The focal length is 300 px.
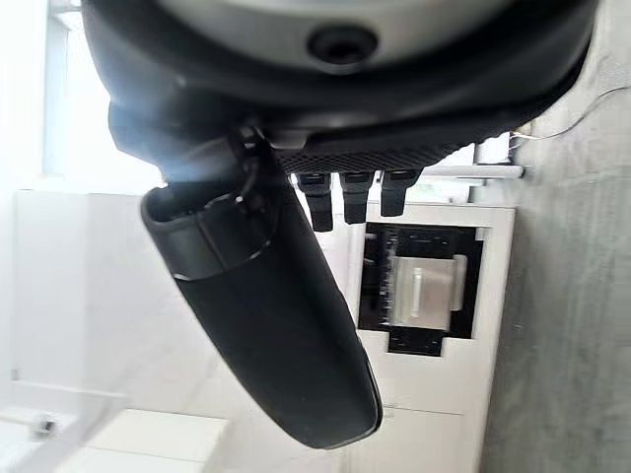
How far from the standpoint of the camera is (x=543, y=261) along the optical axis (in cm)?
115.9

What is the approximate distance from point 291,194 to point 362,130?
22 millimetres

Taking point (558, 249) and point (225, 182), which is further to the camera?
point (558, 249)

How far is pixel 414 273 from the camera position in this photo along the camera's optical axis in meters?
1.227

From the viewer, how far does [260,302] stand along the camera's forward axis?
7.2 centimetres

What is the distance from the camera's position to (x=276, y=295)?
0.072m

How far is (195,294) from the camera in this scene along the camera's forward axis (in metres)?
0.071

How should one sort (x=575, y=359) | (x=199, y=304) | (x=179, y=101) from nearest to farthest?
(x=179, y=101) < (x=199, y=304) < (x=575, y=359)

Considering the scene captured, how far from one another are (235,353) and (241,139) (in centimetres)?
5.3

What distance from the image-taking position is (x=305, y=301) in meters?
0.074

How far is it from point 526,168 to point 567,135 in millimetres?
202

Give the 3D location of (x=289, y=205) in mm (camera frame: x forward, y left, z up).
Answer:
(71, 6, 10)

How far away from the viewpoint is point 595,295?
941mm

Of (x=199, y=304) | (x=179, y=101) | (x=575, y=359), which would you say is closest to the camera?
(x=179, y=101)

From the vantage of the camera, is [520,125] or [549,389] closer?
[520,125]

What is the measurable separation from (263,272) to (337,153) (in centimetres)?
3.4

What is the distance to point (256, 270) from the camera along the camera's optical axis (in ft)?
0.225

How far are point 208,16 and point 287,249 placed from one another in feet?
0.145

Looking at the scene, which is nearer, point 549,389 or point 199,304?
point 199,304

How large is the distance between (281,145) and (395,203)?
11.7 centimetres

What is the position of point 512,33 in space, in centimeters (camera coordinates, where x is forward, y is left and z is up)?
(4.8, -3.2, 3.5)

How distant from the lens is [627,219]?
845mm

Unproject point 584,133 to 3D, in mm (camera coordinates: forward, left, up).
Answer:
(1007, -918, 387)
